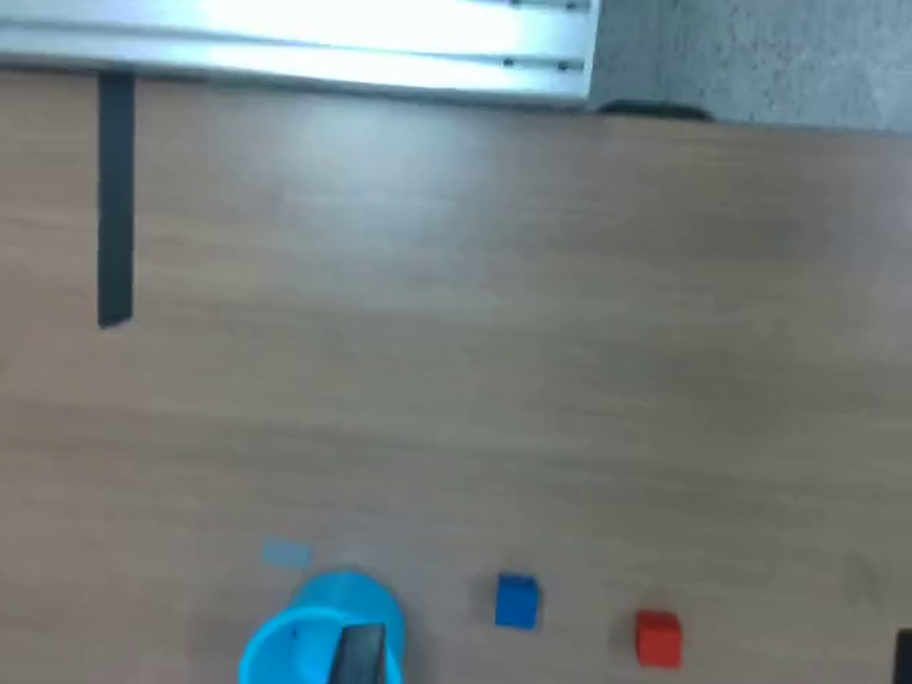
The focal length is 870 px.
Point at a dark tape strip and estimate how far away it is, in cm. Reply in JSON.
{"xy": [116, 198], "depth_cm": 56.4}
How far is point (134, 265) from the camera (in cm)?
57.0
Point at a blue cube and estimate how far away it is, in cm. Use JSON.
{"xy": [517, 600], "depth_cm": 55.8}
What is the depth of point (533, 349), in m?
0.557
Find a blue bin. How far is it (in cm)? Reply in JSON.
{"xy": [294, 644], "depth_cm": 59.6}
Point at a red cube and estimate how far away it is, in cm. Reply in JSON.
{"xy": [656, 637], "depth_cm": 55.4}
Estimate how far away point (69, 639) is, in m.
0.616
